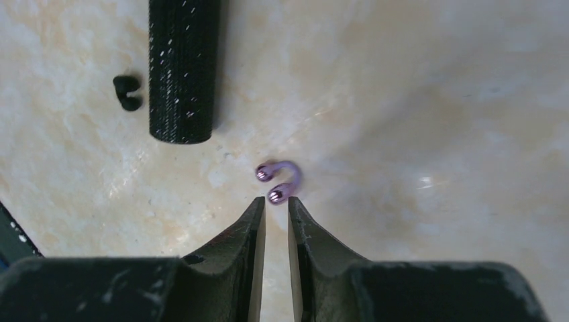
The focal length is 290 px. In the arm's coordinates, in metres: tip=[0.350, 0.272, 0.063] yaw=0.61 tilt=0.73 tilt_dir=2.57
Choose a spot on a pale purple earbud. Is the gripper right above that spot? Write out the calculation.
Pale purple earbud: pixel (279, 194)
Spot straight below the gripper: (299, 181)
Gap right in the picture ≈ -0.015 m
Gap up in the picture ≈ -0.010 m
Picture right, in the arm's axes = (cos(yaw), sin(yaw)) = (cos(0.61), sin(0.61)) = (0.820, 0.573)
Picture up, in the arm's axes = (-sin(yaw), cos(yaw)) = (-0.573, 0.820)
Move = gap right × picture right + gap up × picture up = -0.015 × (0.820, 0.573) + (-0.010) × (-0.573, 0.820) = (-0.007, -0.017) m
Target = tip + move = (0.350, 0.272) + (-0.007, -0.017) = (0.343, 0.255) m
Length of the move = √((-0.007)² + (-0.017)²) = 0.018 m
Lined up (within 0.02 m)? 0.018 < 0.02, so yes
